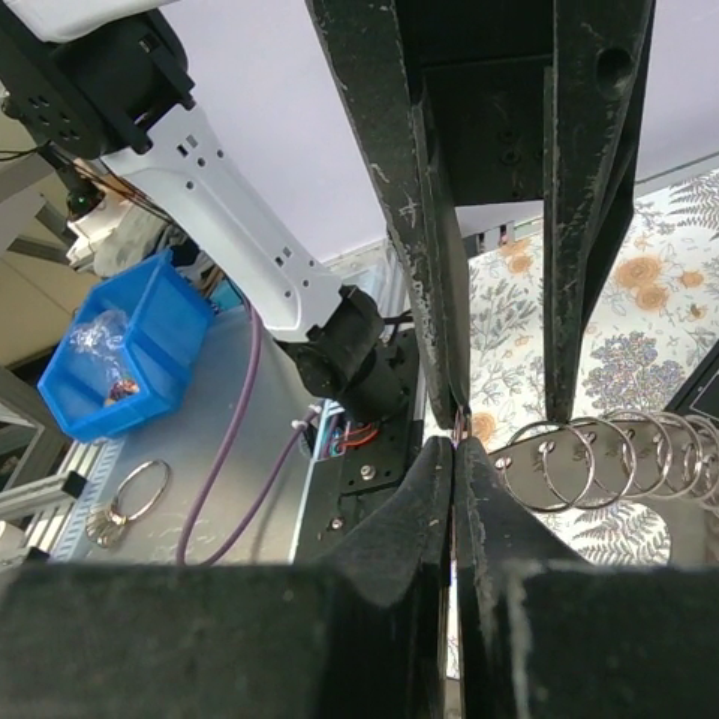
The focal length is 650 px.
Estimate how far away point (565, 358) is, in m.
0.150
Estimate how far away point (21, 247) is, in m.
2.496
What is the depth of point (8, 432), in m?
2.449
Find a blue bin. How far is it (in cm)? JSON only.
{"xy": [150, 292], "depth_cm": 85.7}
